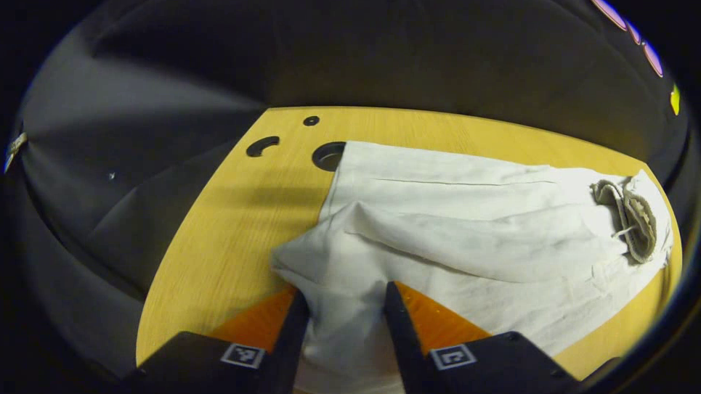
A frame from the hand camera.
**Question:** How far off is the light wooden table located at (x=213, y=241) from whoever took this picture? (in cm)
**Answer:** 17.1 cm

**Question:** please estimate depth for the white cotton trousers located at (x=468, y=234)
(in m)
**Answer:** 0.156 m

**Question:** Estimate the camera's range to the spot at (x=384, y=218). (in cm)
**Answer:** 15.6 cm

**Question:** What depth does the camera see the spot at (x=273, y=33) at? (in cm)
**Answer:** 19.5 cm

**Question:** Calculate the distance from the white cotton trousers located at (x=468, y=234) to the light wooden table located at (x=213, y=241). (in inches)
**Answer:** 8.1 in

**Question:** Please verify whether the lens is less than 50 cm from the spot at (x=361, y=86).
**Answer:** yes

